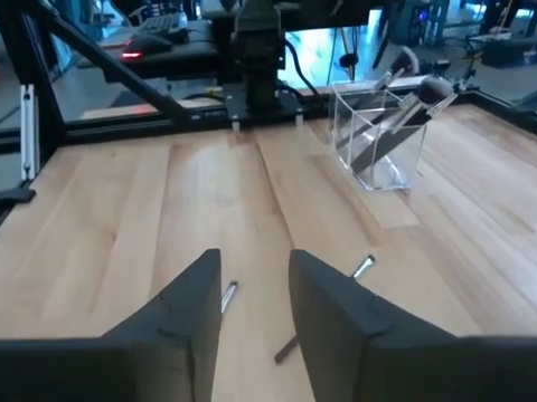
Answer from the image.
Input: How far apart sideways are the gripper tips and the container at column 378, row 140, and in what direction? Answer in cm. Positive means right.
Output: +16.3
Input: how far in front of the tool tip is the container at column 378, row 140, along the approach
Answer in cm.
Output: 31.1
